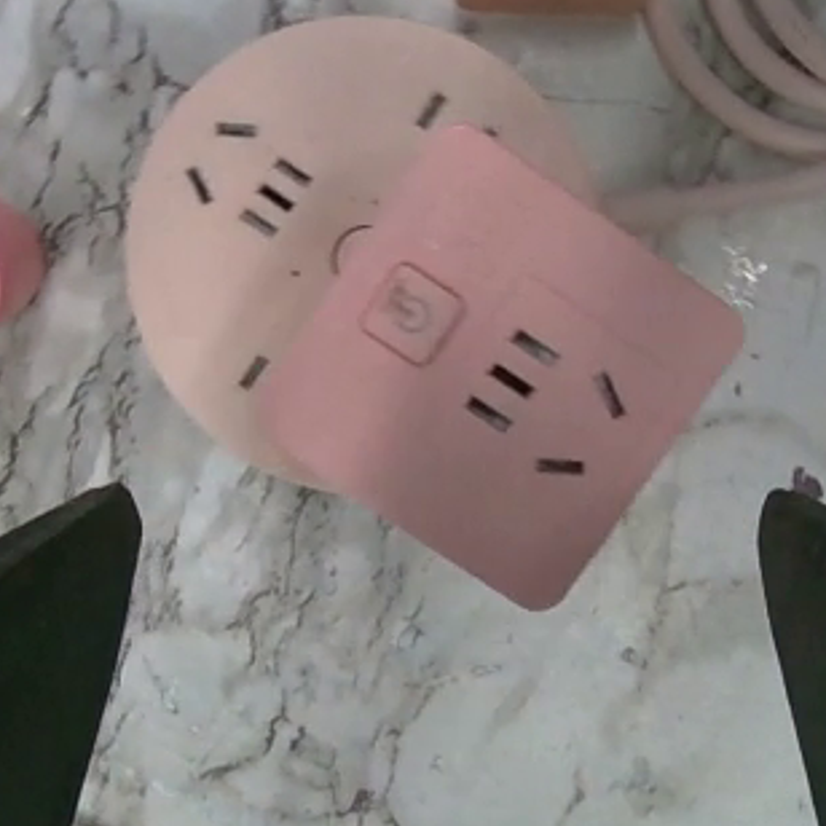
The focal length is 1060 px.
How wide is the pink cube adapter @ [500, 366], for grasping purposes?
Answer: Approx. 5.8cm.
Which of the two, the socket @ [266, 175] or the pink cube adapter @ [500, 366], is further from the camera?
Answer: The socket.
